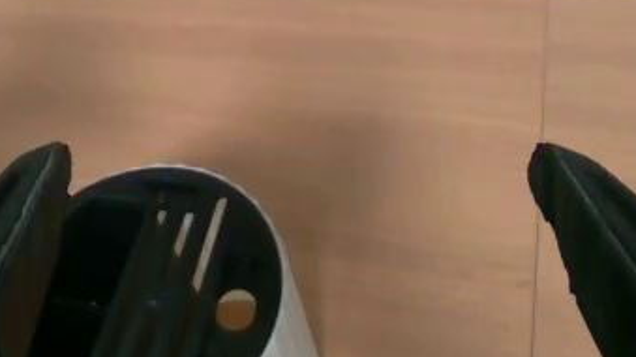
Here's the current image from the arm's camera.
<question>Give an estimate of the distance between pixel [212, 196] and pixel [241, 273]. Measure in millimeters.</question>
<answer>About 52 millimeters</answer>
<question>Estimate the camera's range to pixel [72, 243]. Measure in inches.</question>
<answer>About 12.7 inches</answer>
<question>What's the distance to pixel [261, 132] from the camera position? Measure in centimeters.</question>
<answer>About 63.4 centimeters</answer>
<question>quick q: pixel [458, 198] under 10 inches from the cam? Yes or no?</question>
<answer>No</answer>
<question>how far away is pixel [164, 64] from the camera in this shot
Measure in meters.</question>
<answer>About 0.716 meters</answer>
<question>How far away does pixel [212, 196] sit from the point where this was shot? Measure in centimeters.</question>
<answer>About 33.6 centimeters</answer>
